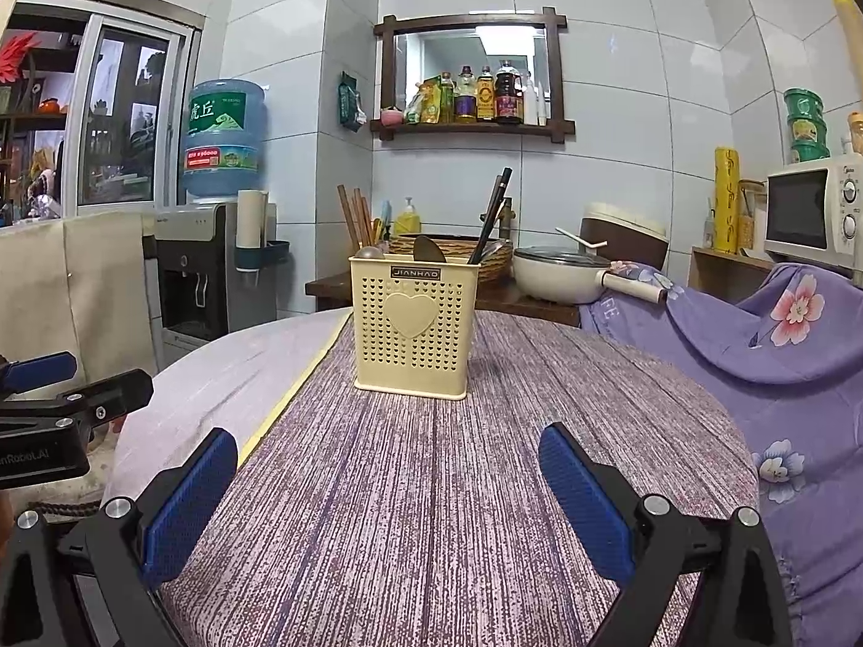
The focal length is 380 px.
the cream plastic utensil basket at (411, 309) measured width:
13 cm
